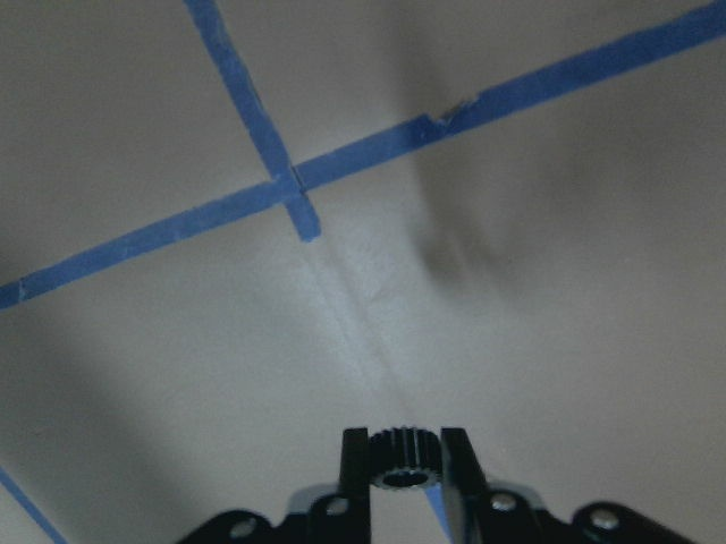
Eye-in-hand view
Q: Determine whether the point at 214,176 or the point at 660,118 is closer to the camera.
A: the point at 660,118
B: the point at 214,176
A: A
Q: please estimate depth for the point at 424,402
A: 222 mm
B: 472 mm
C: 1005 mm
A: A
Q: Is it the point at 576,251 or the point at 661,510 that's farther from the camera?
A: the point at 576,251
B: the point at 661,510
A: B
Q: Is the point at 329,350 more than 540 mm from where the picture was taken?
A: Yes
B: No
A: B
